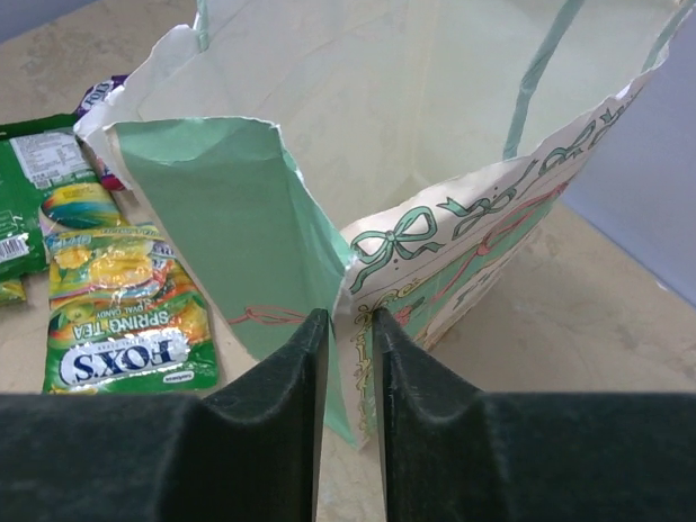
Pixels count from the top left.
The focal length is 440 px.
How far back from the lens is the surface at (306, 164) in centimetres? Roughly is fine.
About 28 cm
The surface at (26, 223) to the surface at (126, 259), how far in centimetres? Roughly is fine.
About 10 cm
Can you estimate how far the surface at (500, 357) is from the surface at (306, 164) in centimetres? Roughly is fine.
About 23 cm
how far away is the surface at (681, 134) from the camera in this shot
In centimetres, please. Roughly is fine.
About 34 cm
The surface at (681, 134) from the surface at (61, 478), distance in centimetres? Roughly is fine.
About 43 cm
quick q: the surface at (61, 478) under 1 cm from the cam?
No
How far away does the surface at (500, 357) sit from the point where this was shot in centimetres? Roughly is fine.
About 37 cm
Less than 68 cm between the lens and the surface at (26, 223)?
Yes
